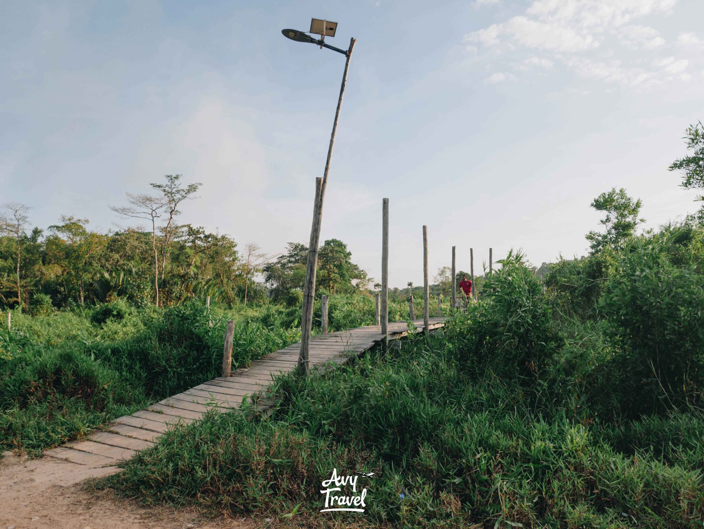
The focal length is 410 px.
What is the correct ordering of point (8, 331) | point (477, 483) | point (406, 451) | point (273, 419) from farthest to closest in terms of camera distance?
point (8, 331) → point (273, 419) → point (406, 451) → point (477, 483)

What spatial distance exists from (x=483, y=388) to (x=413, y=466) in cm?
166

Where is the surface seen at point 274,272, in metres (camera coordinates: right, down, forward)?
(-5.38, 0.54, 28.91)

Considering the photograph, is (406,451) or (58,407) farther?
(58,407)

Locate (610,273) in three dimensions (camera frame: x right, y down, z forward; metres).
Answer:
(3.45, 0.12, 5.52)

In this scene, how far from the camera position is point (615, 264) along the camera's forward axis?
5.68 metres

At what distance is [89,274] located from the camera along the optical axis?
17500 millimetres

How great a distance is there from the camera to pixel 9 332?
728 cm

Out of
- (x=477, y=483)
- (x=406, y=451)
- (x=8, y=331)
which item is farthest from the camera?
(x=8, y=331)

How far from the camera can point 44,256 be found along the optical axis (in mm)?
19234

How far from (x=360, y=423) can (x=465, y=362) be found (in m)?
1.87

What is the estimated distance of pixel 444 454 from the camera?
12.1ft

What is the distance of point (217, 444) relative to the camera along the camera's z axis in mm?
3975

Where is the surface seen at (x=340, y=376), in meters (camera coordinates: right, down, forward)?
(-0.17, 1.57, 5.78)

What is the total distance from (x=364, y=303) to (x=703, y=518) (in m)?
12.4

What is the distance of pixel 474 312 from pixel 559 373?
1270mm

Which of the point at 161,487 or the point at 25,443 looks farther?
the point at 25,443

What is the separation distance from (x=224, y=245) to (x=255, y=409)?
63.7 ft

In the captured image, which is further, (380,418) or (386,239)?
(386,239)

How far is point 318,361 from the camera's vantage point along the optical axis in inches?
260

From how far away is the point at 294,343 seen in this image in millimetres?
8758

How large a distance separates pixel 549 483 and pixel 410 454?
1.19 meters

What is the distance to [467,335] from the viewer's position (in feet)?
18.7
